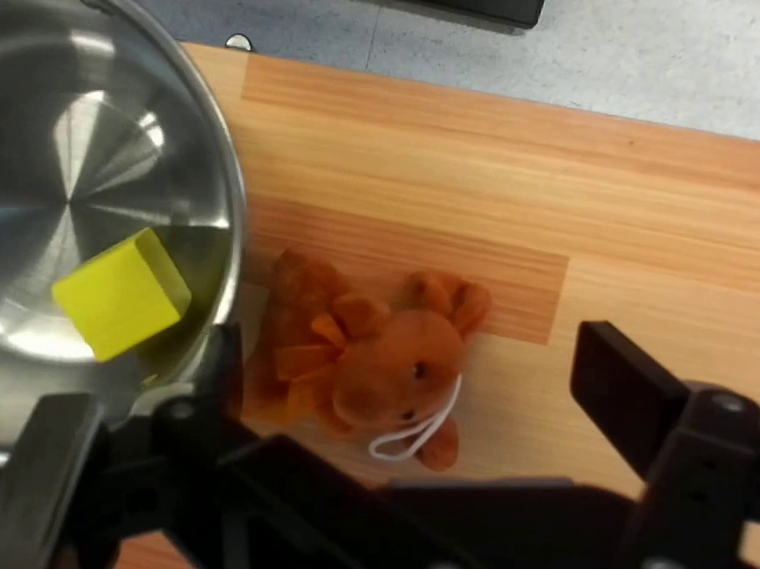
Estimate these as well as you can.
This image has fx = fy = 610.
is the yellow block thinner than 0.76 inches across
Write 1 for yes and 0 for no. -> 0
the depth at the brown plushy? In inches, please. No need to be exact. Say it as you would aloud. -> eight inches
